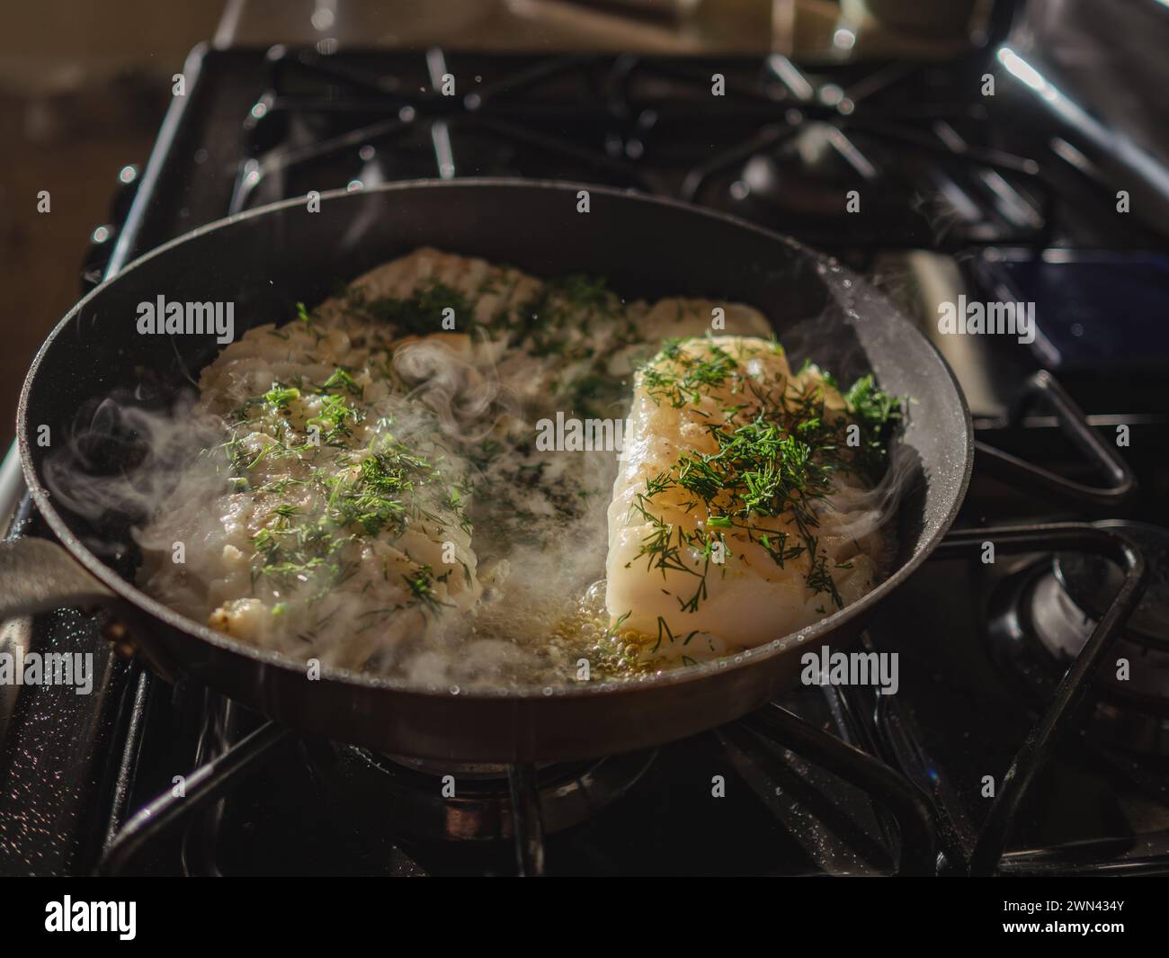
If I'm looking through this camera, how far away is the surface at (938, 667)?
Answer:
About 50.5 cm.
If I'm looking through this camera, how far away is the stove burner at pixel (491, 793)?
Answer:
About 45.2 cm.
If I'm looking through this camera, how far away is the surface at (107, 378)?
Answer:
About 48.8 cm.
If I'm looking through this camera, how far away is the white fish fillet at pixel (685, 518)?
Answer:
About 47.0 cm.
If I'm looking through this camera, how far away is the pan rim?
Answer:
About 37.3 cm.
